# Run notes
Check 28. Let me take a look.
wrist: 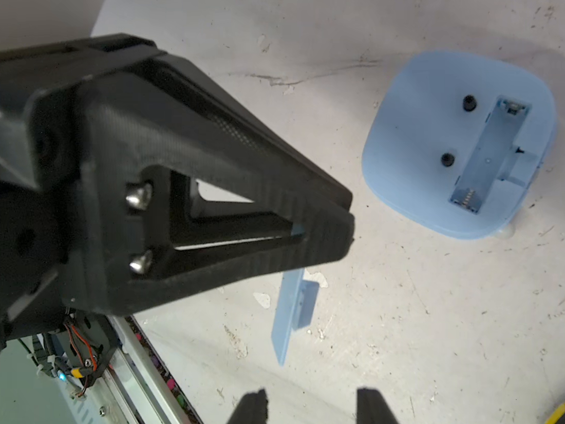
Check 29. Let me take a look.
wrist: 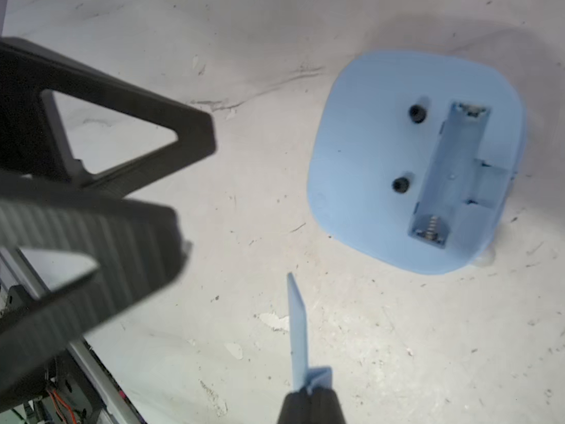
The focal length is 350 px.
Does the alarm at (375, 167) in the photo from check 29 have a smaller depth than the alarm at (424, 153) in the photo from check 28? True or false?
True

